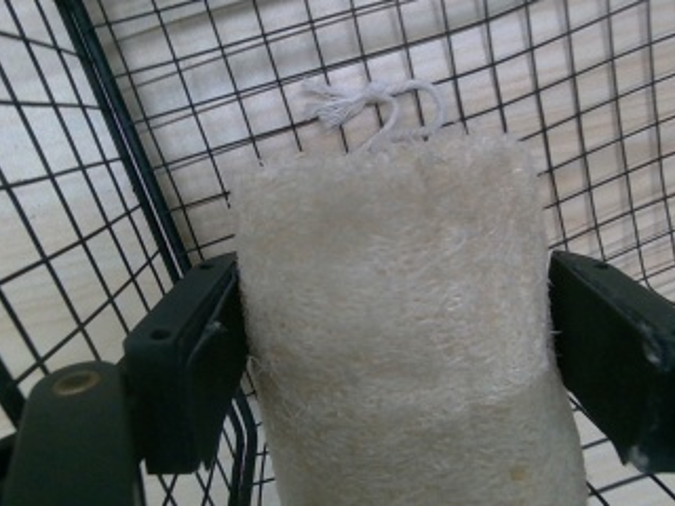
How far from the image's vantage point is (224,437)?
6.48 inches

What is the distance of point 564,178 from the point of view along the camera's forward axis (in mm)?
151

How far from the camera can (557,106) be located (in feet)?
0.476

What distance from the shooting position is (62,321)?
0.147 meters

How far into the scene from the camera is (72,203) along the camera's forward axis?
138 millimetres

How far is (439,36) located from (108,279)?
126mm

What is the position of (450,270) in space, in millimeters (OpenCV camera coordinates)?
(18, 3, 73)

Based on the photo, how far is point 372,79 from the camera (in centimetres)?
13.8

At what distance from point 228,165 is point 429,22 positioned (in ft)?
0.241

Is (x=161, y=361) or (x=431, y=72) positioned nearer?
(x=161, y=361)

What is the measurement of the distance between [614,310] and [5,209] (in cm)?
15.8

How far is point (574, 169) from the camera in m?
0.151

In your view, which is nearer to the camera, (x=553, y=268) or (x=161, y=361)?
(x=161, y=361)

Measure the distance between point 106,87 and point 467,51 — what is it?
0.343 feet

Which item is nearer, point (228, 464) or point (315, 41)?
point (315, 41)

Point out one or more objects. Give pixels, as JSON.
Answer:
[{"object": "black wire basket", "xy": [121, 127]}]

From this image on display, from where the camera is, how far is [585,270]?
0.278 feet

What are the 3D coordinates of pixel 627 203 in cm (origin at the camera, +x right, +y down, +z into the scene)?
(10.2, -1.7, 15.6)
